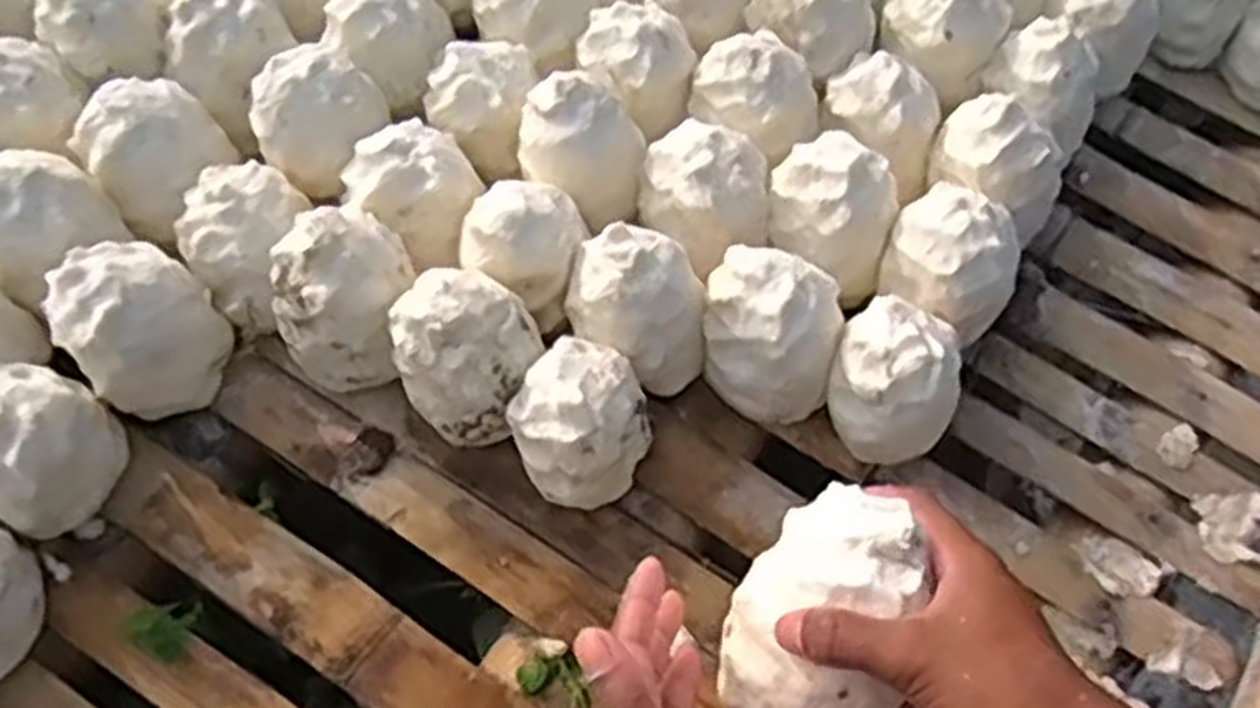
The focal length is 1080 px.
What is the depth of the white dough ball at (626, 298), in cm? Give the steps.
Edges: (646, 228), (648, 391)
Physical span ≈ 9.9 cm
Span in pixels = √((648 - 646)² + (391 - 228)²) = 163 px
Depth = focal length · physical span / span in pixels = 1080 · 9.9 / 163 = 65.6 cm
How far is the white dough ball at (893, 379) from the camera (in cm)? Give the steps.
Edges: (893, 295), (893, 464)
Physical span ≈ 10.6 cm
Span in pixels = 464 - 295 = 169 px
Depth = focal length · physical span / span in pixels = 1080 · 10.6 / 169 = 67.7 cm
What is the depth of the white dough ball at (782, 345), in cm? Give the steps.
Edges: (770, 247), (770, 424)
Physical span ≈ 11.1 cm
Span in pixels = 424 - 247 = 177 px
Depth = focal length · physical span / span in pixels = 1080 · 11.1 / 177 = 67.7 cm
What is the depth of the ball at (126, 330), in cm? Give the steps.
Edges: (50, 331), (234, 331)
Physical span ≈ 11.1 cm
Span in pixels = 234 - 50 = 184 px
Depth = focal length · physical span / span in pixels = 1080 · 11.1 / 184 = 65.2 cm
